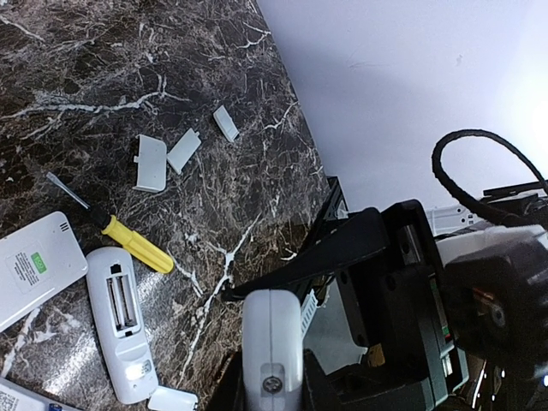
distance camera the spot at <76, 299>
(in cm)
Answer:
19.8 cm.
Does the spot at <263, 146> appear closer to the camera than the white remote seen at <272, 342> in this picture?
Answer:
Nope.
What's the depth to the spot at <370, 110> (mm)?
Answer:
661 mm.
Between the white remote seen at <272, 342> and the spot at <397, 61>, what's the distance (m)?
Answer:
0.689 m.
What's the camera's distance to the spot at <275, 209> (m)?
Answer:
0.483 m.
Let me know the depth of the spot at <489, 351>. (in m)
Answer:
0.069 m.
